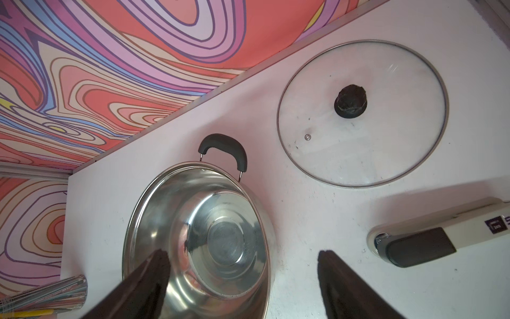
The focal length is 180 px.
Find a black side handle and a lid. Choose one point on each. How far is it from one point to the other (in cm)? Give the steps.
Black side handle: at (218, 141), depth ≈ 26.1 cm
Lid: at (364, 106), depth ≈ 27.4 cm
Difference across the image ≈ 22.7 cm
Depth difference = 27.4 - 26.1 = 1.3 cm
Distance = sqrt(difference across the image^2 + depth difference^2) = sqrt(22.7^2 + 1.3^2) = 22.7 cm
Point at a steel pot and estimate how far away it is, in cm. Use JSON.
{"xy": [199, 216], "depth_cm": 38.8}
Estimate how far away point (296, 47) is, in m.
0.410
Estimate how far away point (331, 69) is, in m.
0.347
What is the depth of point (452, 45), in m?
0.279
